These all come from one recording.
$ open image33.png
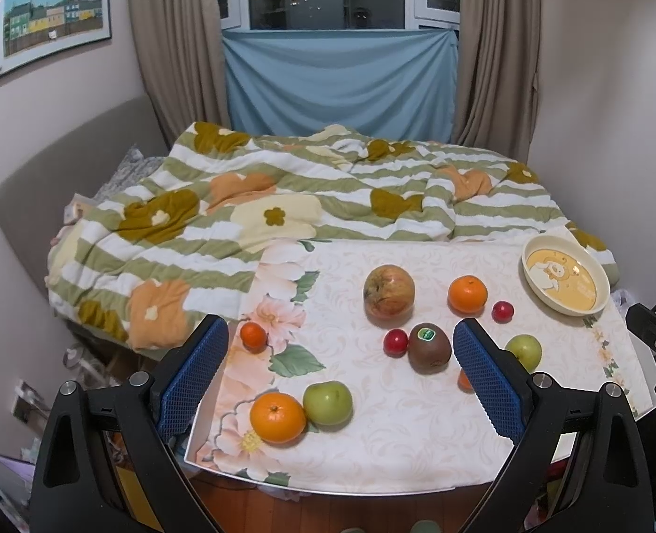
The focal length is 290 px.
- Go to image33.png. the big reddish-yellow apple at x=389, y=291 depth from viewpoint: 35cm.
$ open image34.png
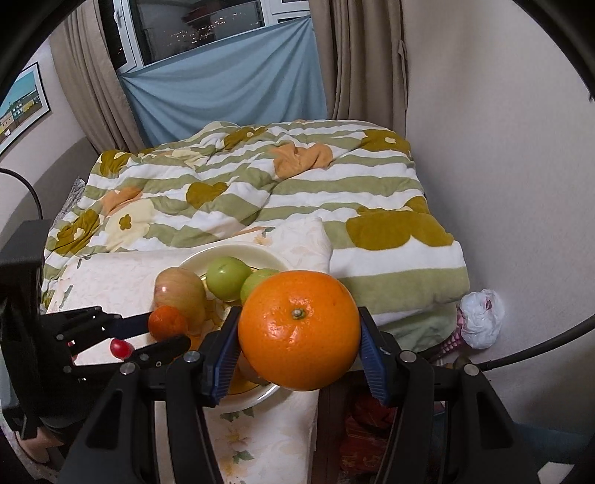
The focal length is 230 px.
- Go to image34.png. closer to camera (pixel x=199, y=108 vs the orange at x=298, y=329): The orange at x=298, y=329.
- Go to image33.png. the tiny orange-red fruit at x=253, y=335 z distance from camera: 35cm.
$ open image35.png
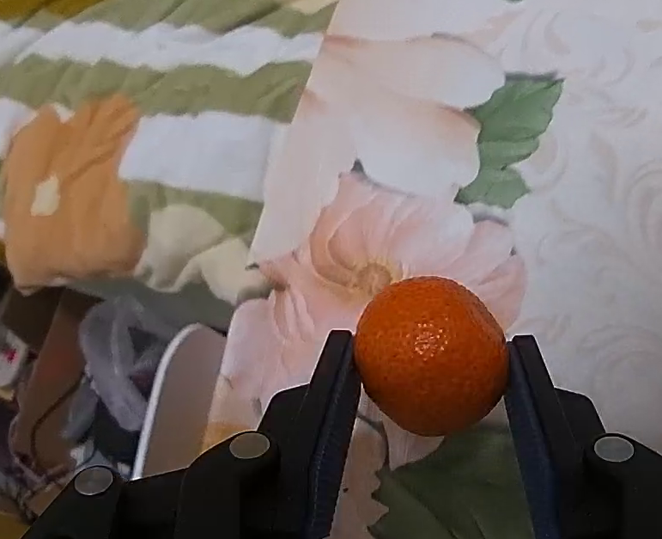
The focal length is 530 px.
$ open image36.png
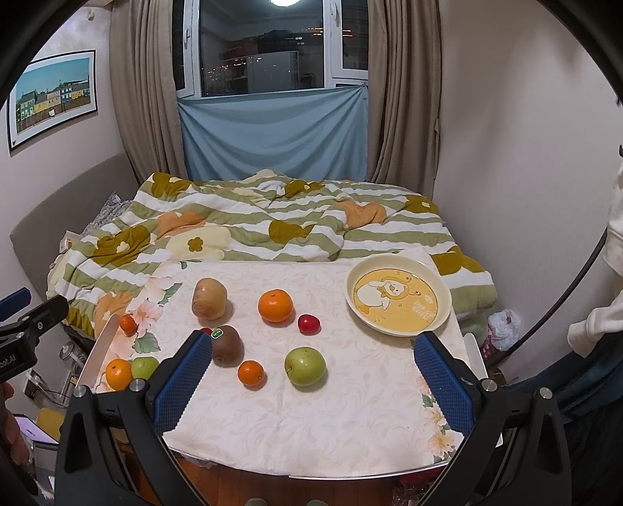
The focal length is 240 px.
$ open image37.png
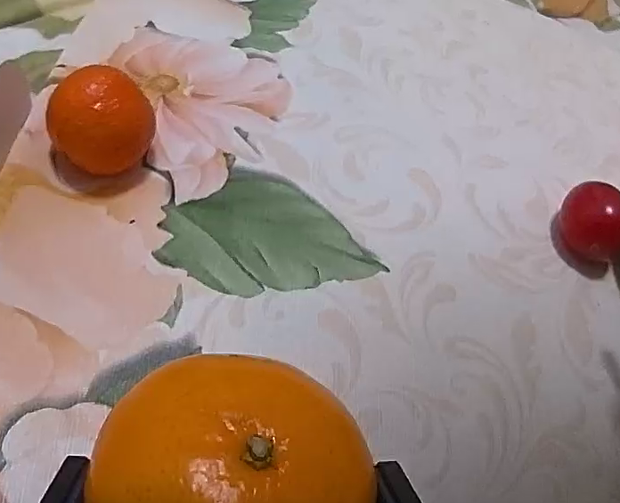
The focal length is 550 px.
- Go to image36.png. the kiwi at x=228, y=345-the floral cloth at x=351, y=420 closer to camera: The floral cloth.
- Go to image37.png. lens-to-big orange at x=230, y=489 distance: 8cm.
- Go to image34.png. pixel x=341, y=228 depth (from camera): 48cm.
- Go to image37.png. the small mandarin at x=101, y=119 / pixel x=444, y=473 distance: 14cm.
